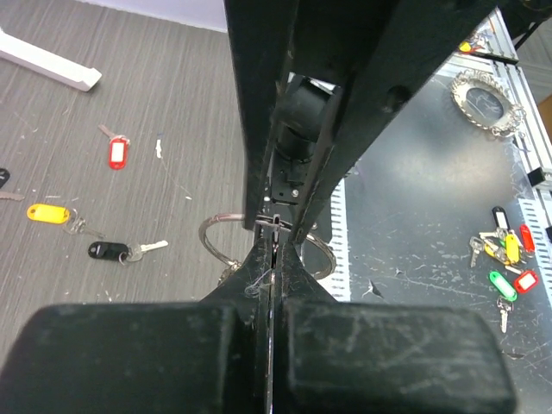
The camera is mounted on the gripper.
### Give the depth of point (219, 77) relative to the camera. (in metres)
0.580

### How far off is point (473, 100) from the red-tagged key near (118, 152) (metres)?
0.684

### Please determine how far apart point (373, 293) and point (266, 253) are. (in metres)
0.386

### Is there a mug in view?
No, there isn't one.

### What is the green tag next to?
A red tag

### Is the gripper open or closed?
The gripper is closed, with its fingertips together at a metal ring.

### I'm trying to tell which is farther from the camera, point (481, 224) or the red-tagged key near (118, 152).
point (481, 224)

